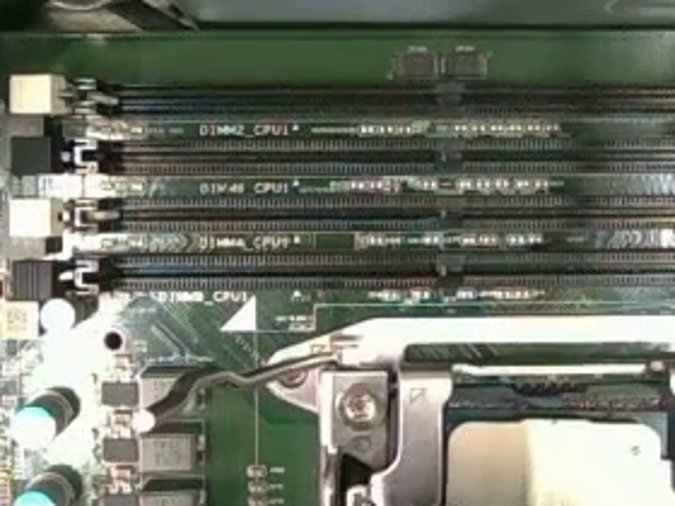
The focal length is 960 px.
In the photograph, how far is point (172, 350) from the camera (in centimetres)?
17.8

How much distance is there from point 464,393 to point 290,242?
0.042 metres

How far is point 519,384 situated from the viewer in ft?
0.580

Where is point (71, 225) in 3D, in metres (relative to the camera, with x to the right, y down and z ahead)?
(-0.045, -0.005, 0.163)

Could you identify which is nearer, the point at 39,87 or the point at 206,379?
the point at 39,87

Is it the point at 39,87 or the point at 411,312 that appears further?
the point at 411,312

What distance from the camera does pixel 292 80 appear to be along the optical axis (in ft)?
0.571

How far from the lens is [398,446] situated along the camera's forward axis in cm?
17.4

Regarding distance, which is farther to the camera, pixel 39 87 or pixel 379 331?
pixel 379 331

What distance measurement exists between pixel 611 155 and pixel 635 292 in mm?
26

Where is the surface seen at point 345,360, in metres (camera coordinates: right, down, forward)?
(0.002, 0.019, 0.177)

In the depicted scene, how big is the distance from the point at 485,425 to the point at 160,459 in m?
0.058

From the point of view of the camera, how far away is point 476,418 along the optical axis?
6.81 inches

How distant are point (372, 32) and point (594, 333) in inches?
2.72

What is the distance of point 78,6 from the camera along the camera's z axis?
0.157 meters

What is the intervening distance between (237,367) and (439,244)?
44 mm

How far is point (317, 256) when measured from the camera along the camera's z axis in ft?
0.579

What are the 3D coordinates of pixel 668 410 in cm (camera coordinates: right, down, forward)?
(6.0, 2.9, 17.4)

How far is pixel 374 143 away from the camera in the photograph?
174 millimetres

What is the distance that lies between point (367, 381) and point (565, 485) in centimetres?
4.0

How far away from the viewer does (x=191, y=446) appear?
174mm
